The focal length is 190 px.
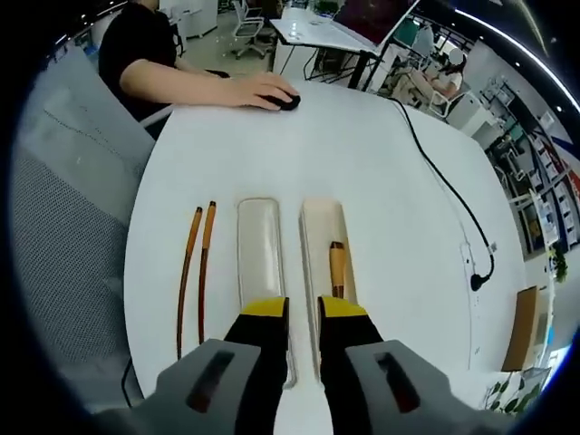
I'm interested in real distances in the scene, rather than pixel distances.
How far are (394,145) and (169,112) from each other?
0.487m

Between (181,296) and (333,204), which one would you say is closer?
(181,296)

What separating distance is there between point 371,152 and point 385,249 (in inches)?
7.18

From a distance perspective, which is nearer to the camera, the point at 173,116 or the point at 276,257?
the point at 276,257

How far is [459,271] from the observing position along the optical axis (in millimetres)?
258

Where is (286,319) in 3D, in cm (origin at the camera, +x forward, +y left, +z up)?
(8.3, 0.6, -5.3)

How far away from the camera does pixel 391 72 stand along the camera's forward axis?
1.592 metres

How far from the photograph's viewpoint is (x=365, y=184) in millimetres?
292

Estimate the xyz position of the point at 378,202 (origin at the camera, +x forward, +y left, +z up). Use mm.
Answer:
(282, -123, 13)

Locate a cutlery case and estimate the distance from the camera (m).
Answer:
[324,263], 0.224 m

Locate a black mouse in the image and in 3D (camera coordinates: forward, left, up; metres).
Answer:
(288, 101), at (0.320, 0.021, 0.206)

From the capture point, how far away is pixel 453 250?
0.275m

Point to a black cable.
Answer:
[460,199]

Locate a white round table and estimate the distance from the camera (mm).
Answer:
(381, 181), 302 mm

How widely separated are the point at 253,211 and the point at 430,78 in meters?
2.387

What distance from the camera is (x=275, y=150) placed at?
0.288 metres

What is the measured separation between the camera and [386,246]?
0.826 ft

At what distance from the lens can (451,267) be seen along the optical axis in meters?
0.258

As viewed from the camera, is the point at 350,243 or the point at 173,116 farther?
the point at 173,116

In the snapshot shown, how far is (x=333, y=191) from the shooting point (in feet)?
0.897

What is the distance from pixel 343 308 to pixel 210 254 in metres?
0.174
